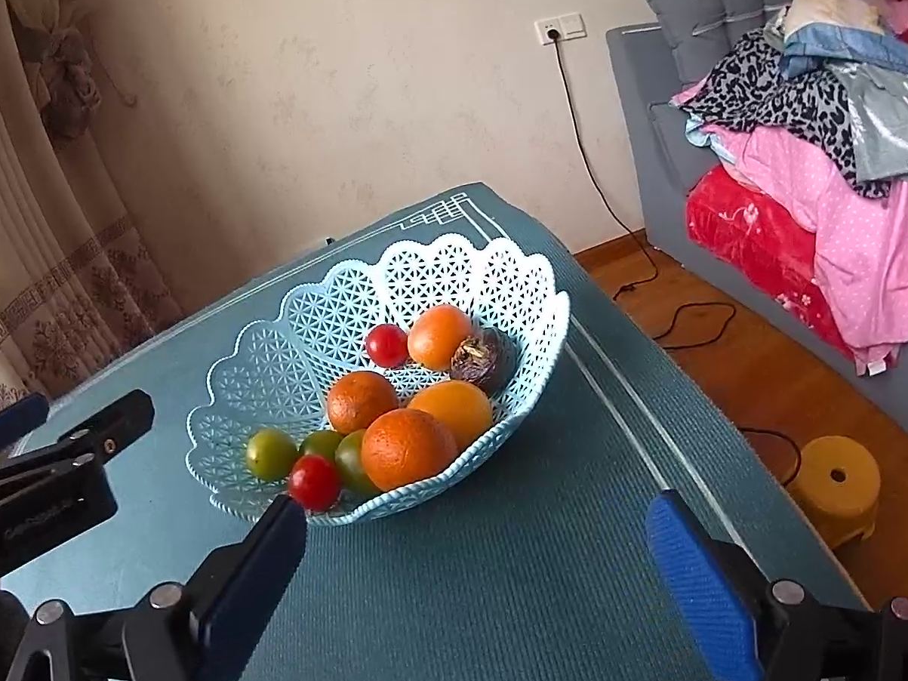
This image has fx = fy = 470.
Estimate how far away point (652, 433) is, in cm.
21.0
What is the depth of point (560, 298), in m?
0.22
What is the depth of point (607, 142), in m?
1.51
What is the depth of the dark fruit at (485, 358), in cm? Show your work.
True span ≈ 3.1 cm
Opposite edges: (458, 346), (512, 371)
Apparent span = √((512 - 458)² + (371 - 346)²) = 60 px
Depth = focal length · true span / apparent span = 470 · 3.1 / 60 = 24.3 cm
